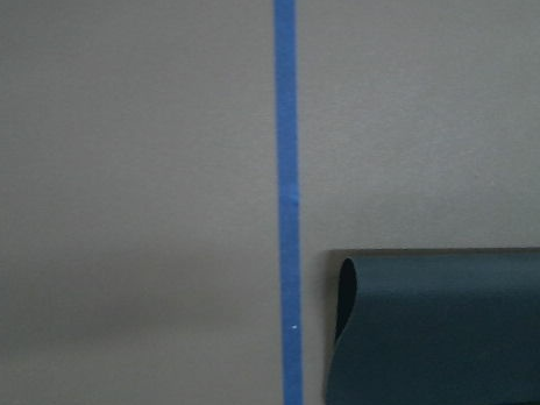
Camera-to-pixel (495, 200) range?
About 0.286 m

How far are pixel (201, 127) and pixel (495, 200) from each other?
About 0.161 m

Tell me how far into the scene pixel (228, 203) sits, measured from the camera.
About 0.248 m

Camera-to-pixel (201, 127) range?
About 0.238 m

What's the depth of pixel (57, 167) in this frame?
About 0.225 m

